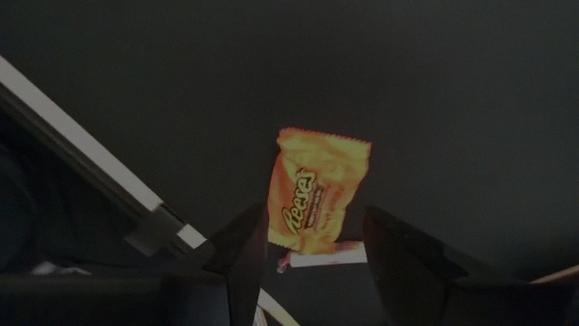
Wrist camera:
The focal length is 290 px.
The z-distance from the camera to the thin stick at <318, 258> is 7.9 in.
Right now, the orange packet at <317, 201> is 2.7 in from the gripper tips.
